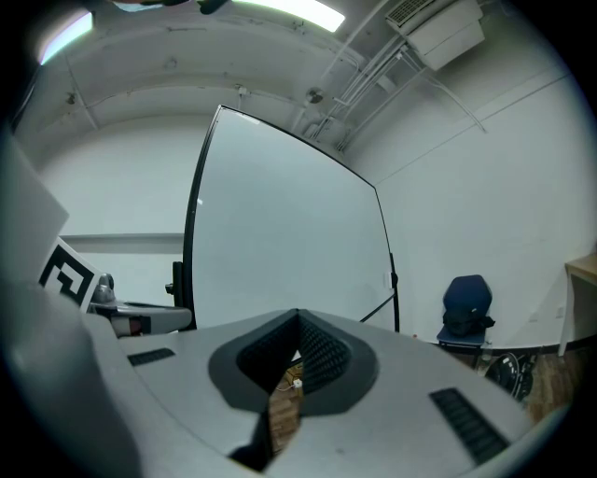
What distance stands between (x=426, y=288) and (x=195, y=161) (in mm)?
2834

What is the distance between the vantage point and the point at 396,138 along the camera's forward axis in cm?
144.1

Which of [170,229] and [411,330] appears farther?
[411,330]

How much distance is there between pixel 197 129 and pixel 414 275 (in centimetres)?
310.9

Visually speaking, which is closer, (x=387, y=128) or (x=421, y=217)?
(x=421, y=217)

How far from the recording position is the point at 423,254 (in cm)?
129.0

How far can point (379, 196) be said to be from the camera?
179.7 centimetres

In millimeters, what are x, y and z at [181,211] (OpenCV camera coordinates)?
(-1045, -237, 1013)

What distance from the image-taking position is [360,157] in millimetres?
2018

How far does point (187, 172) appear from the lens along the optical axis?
1.09 meters

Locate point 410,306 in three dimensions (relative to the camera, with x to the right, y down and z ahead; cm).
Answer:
(134.1, 82.8, 134.7)

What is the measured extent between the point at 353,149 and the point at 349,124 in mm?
432

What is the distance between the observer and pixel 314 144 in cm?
203.1

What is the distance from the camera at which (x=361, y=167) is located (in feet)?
6.66

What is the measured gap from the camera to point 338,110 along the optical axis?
5.186 feet

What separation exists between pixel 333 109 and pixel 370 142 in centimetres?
75.4

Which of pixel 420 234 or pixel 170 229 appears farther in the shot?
pixel 420 234
